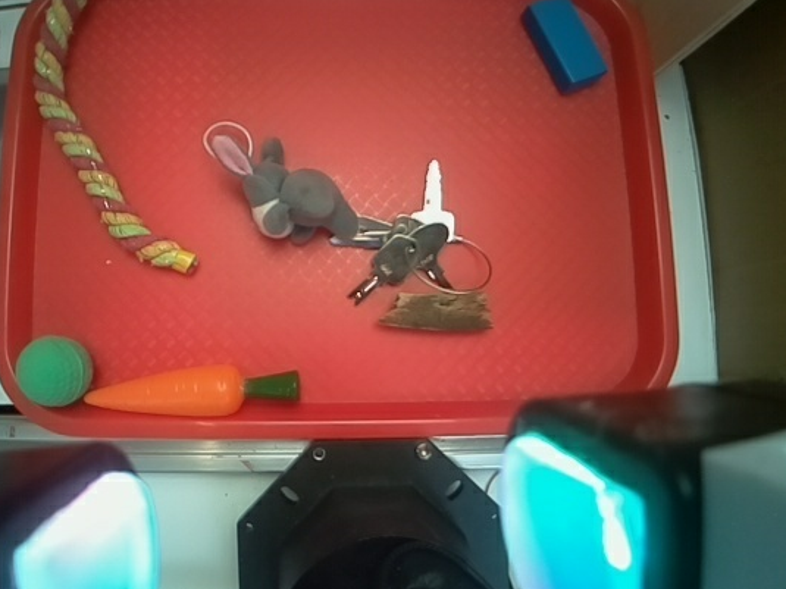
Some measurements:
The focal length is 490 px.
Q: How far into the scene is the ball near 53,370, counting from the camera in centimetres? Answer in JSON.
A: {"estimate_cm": 25.3}
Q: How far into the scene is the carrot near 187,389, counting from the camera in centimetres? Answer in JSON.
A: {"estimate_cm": 26.5}
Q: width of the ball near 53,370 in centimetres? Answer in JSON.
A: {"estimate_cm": 4.1}
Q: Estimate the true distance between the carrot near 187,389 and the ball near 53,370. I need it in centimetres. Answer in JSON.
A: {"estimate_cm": 7.1}
